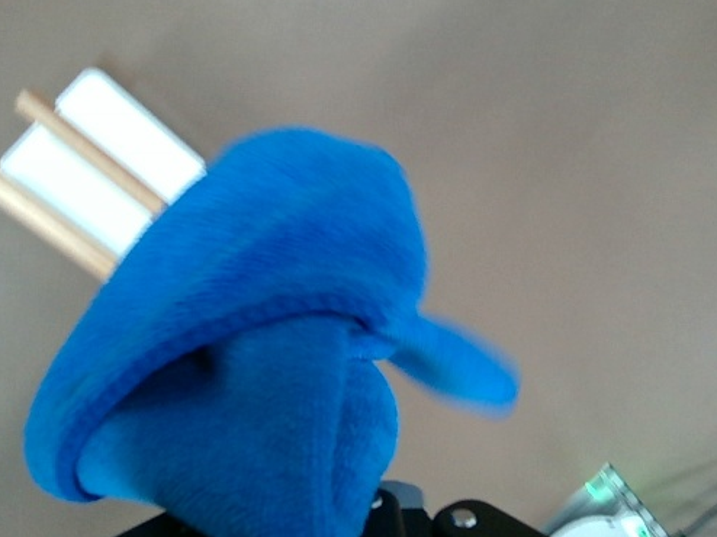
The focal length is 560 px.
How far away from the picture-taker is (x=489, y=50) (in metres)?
0.484

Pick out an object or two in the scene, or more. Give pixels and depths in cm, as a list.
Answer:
- towel (247, 356): 11.3 cm

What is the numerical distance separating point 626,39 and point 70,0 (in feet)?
1.555

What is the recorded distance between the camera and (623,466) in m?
0.650

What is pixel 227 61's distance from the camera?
0.440m

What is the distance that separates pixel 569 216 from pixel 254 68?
0.327 meters

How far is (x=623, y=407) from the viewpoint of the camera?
626 mm

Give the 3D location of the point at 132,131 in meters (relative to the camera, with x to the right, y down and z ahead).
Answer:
(-0.172, -0.105, 0.432)

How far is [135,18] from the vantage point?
417 millimetres

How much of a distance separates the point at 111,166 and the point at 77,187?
6.7 cm

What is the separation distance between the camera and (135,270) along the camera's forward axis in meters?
0.131

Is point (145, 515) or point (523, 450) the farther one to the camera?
point (523, 450)

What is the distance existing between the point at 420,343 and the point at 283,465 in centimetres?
5.6

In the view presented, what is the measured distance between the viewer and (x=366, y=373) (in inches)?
5.26

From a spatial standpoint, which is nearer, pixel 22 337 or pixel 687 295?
pixel 22 337

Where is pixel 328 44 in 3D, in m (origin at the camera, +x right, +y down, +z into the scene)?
(-0.024, -0.183, 0.453)

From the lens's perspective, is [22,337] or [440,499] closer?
[22,337]

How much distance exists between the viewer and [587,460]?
24.99 inches
